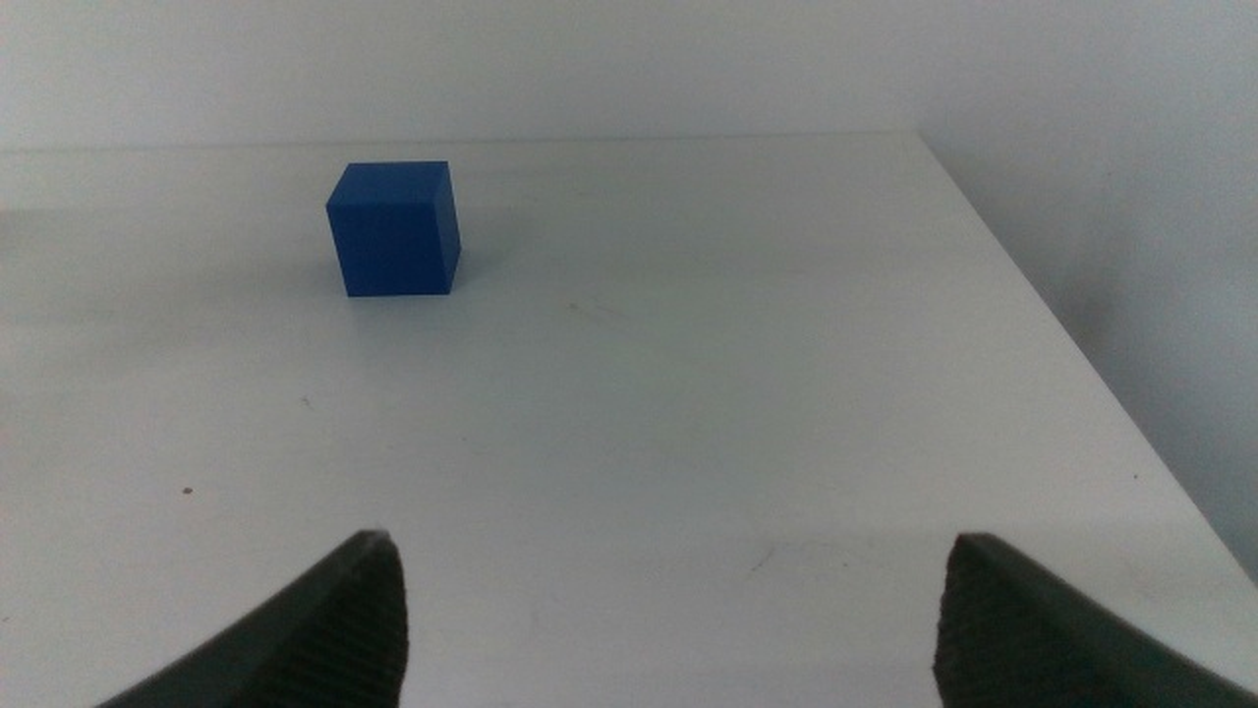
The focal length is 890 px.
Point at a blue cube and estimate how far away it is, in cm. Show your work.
Location: (390, 203)
Edge pixels: (392, 164), (396, 294)
Apparent size = sqrt((396 - 392)^2 + (294 - 164)^2) = 130 px
Actual size ≈ 6.6 cm
Distance = focal length * actual size / apparent size = 890 * 6.6 / 130 = 45.2 cm
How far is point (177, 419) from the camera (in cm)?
38.0
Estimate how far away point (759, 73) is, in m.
0.610
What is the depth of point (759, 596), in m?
0.298
